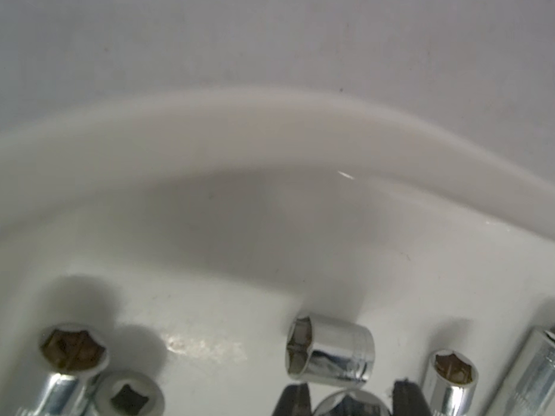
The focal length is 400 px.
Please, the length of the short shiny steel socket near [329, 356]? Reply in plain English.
26 mm or so.
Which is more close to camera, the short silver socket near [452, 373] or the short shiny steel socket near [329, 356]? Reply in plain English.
Pretty sure it's the short shiny steel socket.
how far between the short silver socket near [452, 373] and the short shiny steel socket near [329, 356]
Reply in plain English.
Somewhere around 50 mm.
